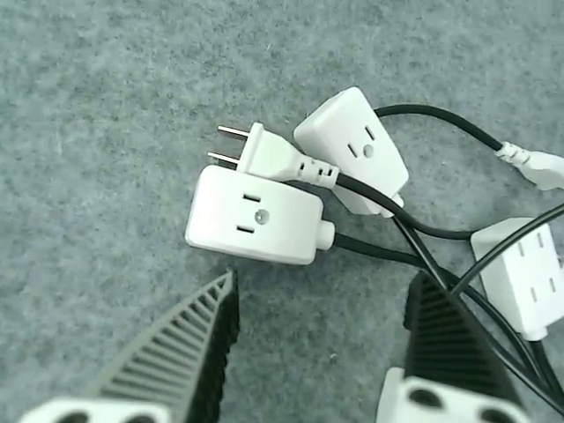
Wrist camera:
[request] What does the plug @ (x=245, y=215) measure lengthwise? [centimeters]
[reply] Best guess, 6cm.
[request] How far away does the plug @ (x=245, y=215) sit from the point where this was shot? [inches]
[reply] Approximately 6in.
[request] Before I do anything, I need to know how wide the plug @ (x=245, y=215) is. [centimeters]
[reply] That'd be about 3cm.
